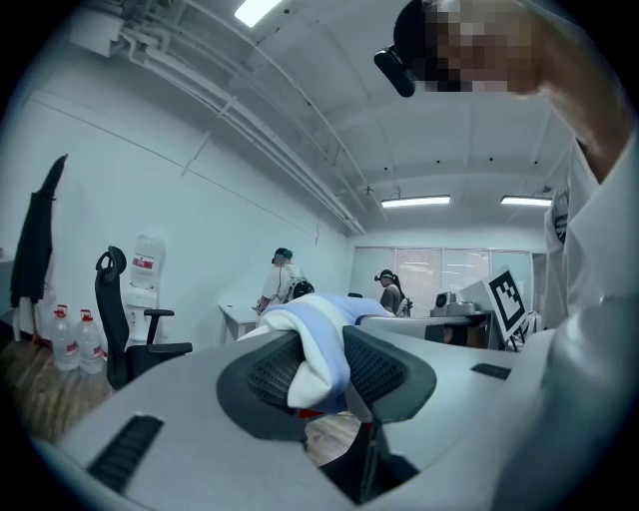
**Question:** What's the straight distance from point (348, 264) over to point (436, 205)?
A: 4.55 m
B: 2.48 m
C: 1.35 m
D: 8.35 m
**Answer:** B

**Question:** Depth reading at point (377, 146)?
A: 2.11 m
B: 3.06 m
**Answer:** A

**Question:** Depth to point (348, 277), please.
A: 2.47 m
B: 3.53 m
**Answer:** B

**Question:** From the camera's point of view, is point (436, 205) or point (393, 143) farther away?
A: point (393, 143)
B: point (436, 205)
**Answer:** B

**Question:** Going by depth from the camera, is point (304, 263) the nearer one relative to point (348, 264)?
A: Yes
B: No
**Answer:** A

